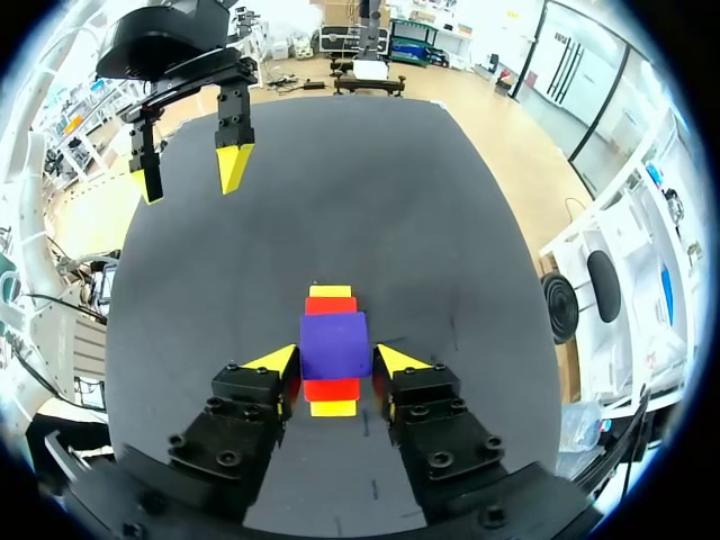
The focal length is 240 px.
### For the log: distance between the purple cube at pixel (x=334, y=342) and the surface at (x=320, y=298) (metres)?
approx. 0.049 metres

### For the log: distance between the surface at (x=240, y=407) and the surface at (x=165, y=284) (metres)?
approx. 0.290 metres

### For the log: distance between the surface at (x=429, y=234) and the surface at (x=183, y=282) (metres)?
approx. 0.332 metres

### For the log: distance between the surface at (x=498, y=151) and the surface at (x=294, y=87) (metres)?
approx. 2.202 metres

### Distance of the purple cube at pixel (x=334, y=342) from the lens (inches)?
approx. 3.7 inches

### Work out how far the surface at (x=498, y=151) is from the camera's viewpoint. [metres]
approx. 1.685 metres

